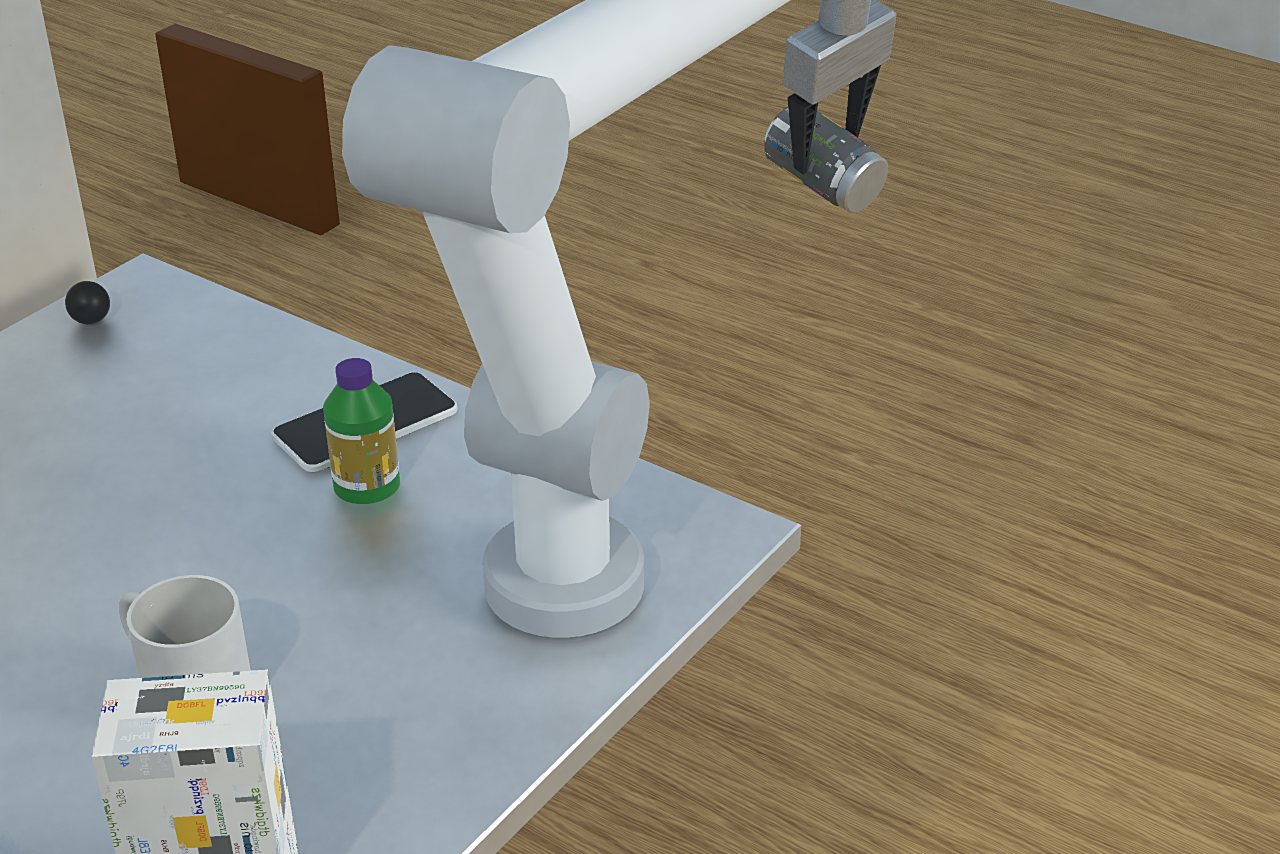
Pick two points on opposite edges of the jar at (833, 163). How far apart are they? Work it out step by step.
Physical span ≈ 12.5 cm
Edges: (772, 122), (878, 193)
Apparent span = √((878 − 772)² + (193 − 122)²) = 128 px
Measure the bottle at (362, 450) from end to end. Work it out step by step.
Physical span ≈ 13.0 cm
Edges: (352, 358), (369, 503)
Apparent span = √((369 − 352)² + (503 − 358)²) = 146 px
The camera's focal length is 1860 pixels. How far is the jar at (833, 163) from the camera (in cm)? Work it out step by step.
Depth = focal length × physical span / apparent span = 1860 × 12.5 / 128 = 181.6 cm
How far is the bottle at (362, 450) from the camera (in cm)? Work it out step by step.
Depth = focal length × physical span / apparent span = 1860 × 13.0 / 146 = 165.6 cm
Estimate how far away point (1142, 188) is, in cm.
394.4
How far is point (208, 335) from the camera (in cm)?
182.1
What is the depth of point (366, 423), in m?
1.552
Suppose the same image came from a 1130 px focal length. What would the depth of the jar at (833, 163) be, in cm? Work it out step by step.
Depth = focal length × physical span / apparent span = 1130 × 12.5 / 128 = 110.4 cm
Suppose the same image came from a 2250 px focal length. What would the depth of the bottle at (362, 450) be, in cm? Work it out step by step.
Depth = focal length × physical span / apparent span = 2250 × 13.0 / 146 = 200.3 cm
